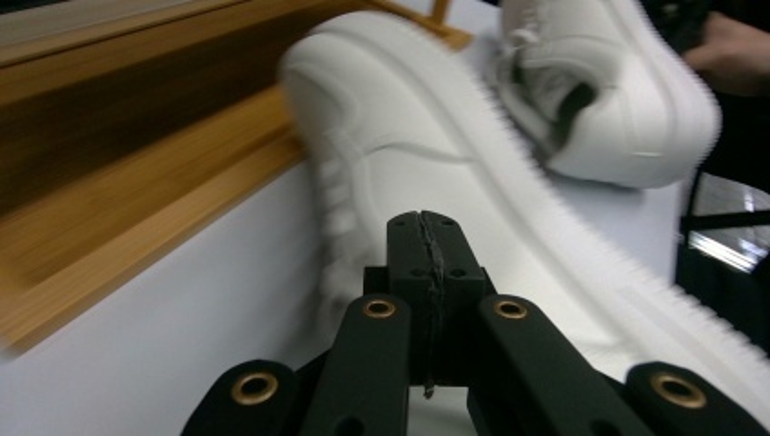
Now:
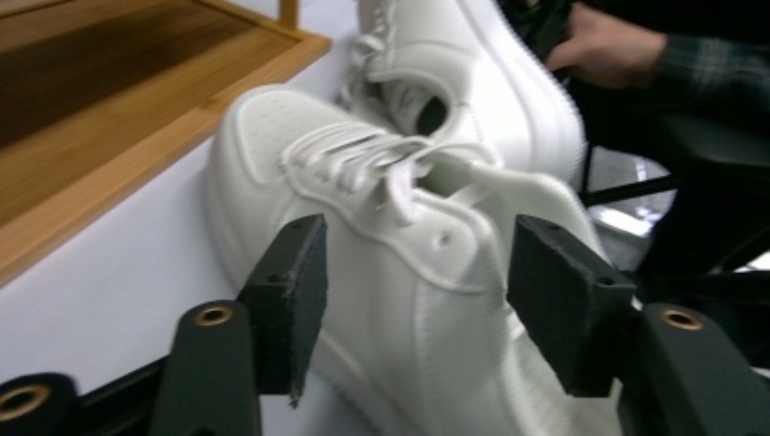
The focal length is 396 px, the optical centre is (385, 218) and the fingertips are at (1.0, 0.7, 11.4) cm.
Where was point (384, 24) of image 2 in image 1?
[535, 22]
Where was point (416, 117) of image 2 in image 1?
[560, 101]
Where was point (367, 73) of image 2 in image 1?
[520, 61]
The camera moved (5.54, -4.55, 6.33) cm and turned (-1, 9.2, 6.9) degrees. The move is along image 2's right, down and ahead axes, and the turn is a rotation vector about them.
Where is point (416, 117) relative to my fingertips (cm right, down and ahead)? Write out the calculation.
Match in image 1: (560, 101)
Lens distortion: small
Corrected for the turn = (560, 101) rotated by (1, -9.2, -6.9) degrees = (475, 84)
Shift in x = 475 − 416 = 59 px
Pixels from centre = 475 − 385 = 90 px
Depth = (focal length × move right − pixels from centre × move ahead) / shift = (396 × 5.54 − 90 × 6.33) / 59 = (2193.84 − 569.7) / 59 = 1624.14 / 59 = 27.5 cm
Right of the camera = (x − centre x) × depth / focal length = (416 − 385) × 27.5 / 396 = 2.2 cm
Down from the camera = (y − centre y) × depth / focal length = (117 − 218) × 27.5 / 396 = -7.0 cm
From the fingertips = (right, down, depth) − fingertips = (2.2, -7.0, 27.5) − (1.0, 0.7, 11.4) = (1.2, -7.7, 16.1) cm
Between the fingers? no
